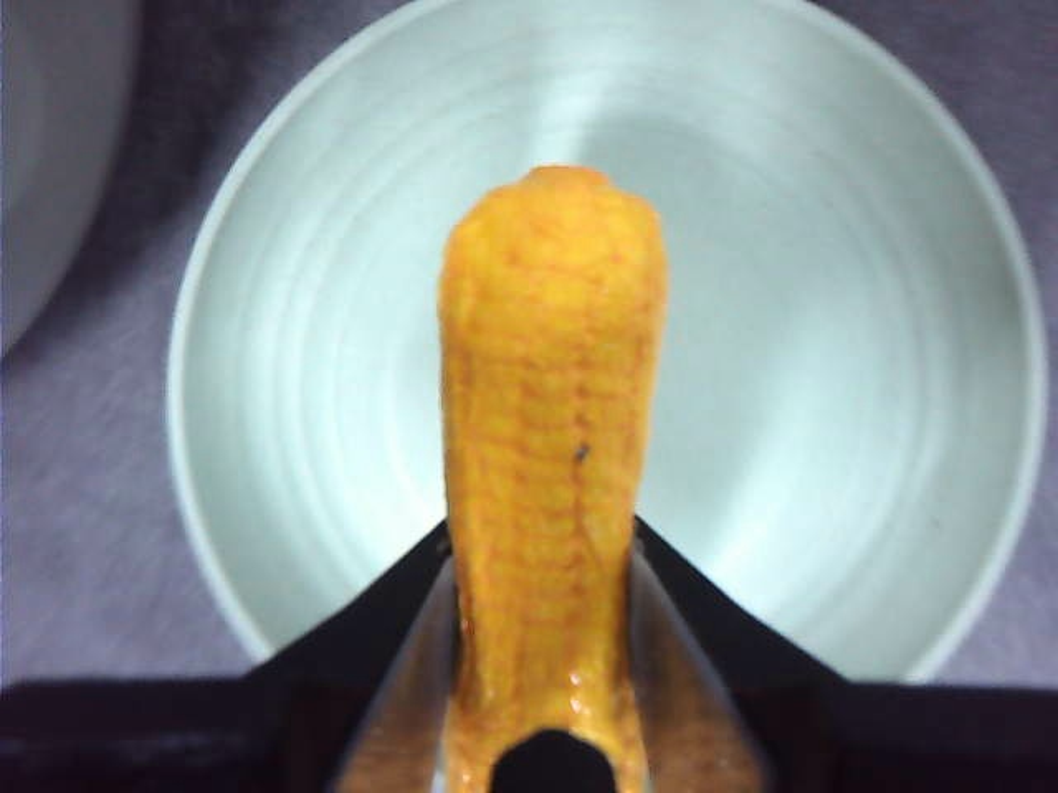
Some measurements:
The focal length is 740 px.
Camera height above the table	19.6 cm
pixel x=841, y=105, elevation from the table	1.9 cm
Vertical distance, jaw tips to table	7.1 cm
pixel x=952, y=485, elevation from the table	1.6 cm
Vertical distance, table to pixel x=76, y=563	0.0 cm
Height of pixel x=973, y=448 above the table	1.8 cm
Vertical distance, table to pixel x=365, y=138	1.6 cm
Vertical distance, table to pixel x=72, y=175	4.2 cm
